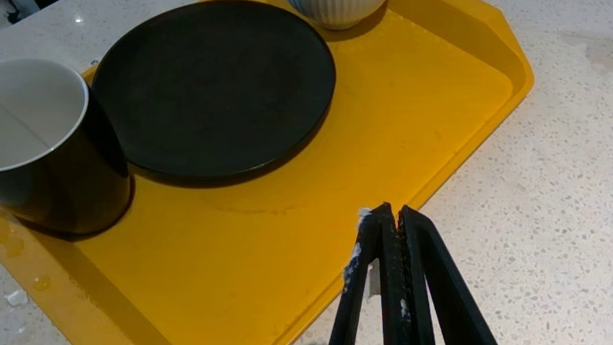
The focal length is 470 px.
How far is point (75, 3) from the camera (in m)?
0.46
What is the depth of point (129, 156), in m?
0.35
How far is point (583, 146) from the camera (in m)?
0.38
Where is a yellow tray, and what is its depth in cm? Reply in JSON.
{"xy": [237, 295], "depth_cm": 31.6}
